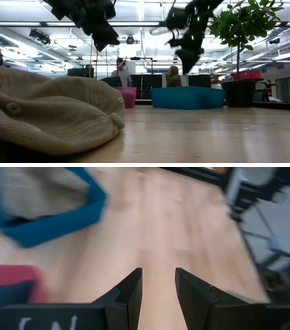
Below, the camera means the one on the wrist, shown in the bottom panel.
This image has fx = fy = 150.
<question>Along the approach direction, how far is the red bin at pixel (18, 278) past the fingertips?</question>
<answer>Close to 8.2 centimeters.</answer>
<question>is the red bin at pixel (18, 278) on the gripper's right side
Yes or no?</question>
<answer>No</answer>
